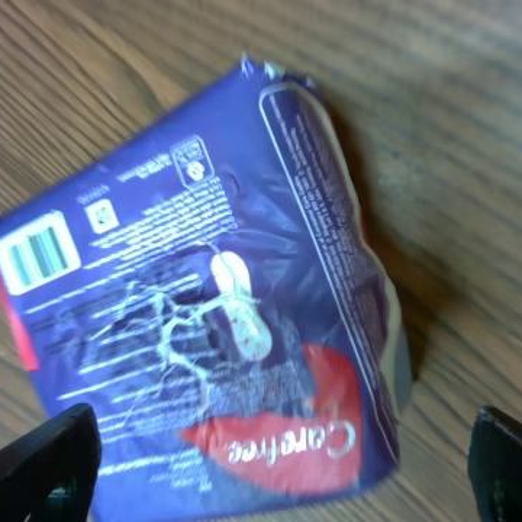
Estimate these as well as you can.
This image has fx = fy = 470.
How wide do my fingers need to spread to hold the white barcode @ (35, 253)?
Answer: Just about 1.9 cm.
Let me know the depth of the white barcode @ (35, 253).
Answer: It's about 14.7 cm away.
